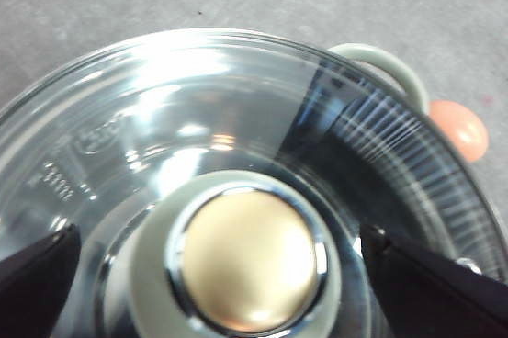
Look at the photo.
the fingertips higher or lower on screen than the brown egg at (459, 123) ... lower
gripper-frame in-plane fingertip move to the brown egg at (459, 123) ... 187 mm right and 23 mm down
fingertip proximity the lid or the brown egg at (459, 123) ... the lid
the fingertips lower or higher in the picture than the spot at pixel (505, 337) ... higher
